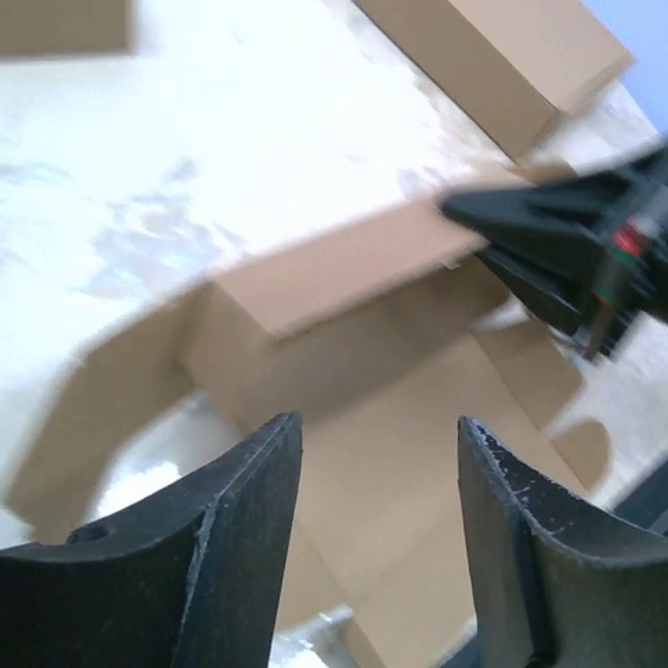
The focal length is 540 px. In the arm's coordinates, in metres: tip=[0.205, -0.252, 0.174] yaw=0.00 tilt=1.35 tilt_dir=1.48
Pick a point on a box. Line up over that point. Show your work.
Box: at (521, 63)
Spot straight below the gripper: (268, 523)
Error right in the picture ≈ 0.151 m
Error up in the picture ≈ 0.366 m
Picture right, in the arm's axes = (cos(yaw), sin(yaw)) = (cos(0.00), sin(0.00)) = (1.000, 0.000)
Picture up, in the arm's axes = (-sin(yaw), cos(yaw)) = (0.000, 1.000)
Move = error right · picture right + error up · picture up = 0.151 · (1.000, 0.000) + 0.366 · (0.000, 1.000) = (0.151, 0.366) m
New position = tip + move = (0.205, -0.252) + (0.151, 0.366) = (0.356, 0.114) m
Distance to move = √(0.151² + 0.366²) = 0.396 m
Lined up to begin with (within 0.02 m)? 0.396 ≥ 0.02, so no
